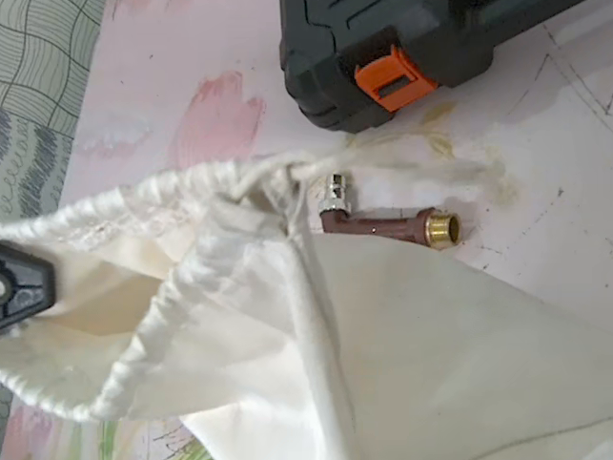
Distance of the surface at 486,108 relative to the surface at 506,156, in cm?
I'd say 3.7 centimeters.

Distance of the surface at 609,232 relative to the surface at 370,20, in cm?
I'd say 18.2 centimeters.

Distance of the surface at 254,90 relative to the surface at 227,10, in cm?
I'd say 10.2 centimeters.

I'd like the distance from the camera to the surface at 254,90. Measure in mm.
Its depth is about 572 millimeters.

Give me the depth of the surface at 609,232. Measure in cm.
About 34.1 centimeters.

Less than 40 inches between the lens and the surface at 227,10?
yep

